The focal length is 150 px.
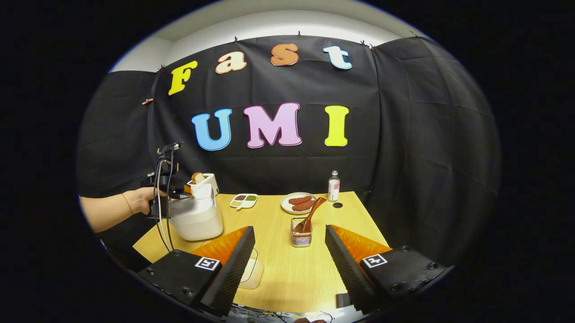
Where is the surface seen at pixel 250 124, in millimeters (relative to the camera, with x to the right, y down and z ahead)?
(-236, -288, 855)

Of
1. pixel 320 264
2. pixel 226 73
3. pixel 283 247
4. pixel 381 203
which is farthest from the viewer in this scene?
pixel 381 203

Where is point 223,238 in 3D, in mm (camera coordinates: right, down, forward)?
(-59, 76, 105)

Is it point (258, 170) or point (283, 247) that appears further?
point (258, 170)

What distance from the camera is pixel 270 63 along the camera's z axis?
0.729 meters

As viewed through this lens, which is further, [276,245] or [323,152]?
[323,152]

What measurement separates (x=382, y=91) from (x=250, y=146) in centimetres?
106.8

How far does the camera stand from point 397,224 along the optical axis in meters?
0.706

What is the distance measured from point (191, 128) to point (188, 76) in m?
0.493

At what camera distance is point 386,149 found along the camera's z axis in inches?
33.20

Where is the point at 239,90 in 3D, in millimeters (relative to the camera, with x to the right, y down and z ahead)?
(-317, -542, 779)

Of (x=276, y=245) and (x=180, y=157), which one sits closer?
(x=276, y=245)

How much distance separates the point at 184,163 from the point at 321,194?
3.278 feet

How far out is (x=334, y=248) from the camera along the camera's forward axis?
102 millimetres

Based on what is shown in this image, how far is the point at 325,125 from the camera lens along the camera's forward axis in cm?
86.3

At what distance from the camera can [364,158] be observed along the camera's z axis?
3.053 feet

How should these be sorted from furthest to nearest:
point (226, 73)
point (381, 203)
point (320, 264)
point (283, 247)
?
1. point (381, 203)
2. point (226, 73)
3. point (283, 247)
4. point (320, 264)

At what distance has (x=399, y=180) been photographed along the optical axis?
2.446 ft

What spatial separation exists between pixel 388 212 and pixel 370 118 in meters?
0.782

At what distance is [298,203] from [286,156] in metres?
0.348

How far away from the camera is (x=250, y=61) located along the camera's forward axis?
2.329 ft

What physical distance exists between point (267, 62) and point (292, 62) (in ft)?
0.553

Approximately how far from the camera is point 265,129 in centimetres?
86.9
